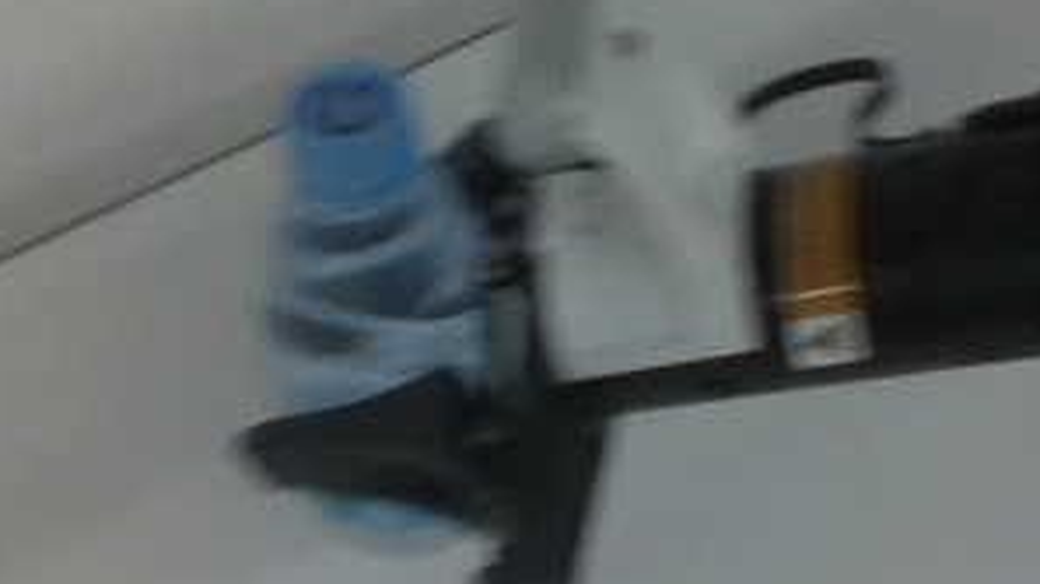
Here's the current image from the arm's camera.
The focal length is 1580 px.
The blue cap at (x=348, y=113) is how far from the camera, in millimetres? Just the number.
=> 397
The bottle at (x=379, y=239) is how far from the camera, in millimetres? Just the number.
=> 399
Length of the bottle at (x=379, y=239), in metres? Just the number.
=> 0.084
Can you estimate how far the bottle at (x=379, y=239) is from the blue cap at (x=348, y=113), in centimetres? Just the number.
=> 3.2
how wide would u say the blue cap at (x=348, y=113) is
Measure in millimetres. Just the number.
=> 32
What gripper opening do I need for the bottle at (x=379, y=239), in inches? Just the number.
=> 2.1
